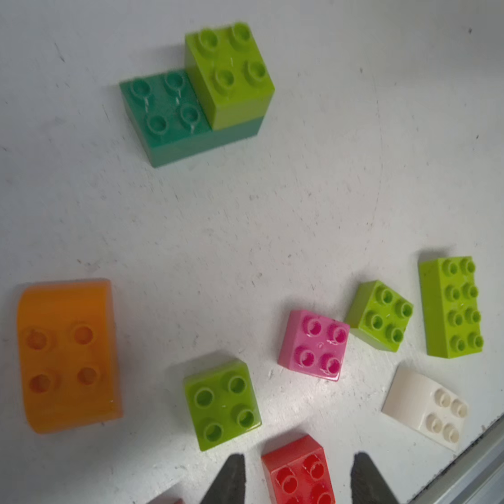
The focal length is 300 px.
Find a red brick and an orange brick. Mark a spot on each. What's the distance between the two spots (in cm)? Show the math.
Red brick: at (300, 483), depth ≈ 16.5 cm
Orange brick: at (68, 355), depth ≈ 13.0 cm
Offset across the image ≈ 12.5 cm
Depth offset = 16.5 - 13.0 = 3.5 cm
Distance = √(offset across the image² + depth offset²) = √(12.5² + 3.5²) = 13.0 cm
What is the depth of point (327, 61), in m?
0.207
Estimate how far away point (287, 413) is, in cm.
18.2
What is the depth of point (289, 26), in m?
0.199
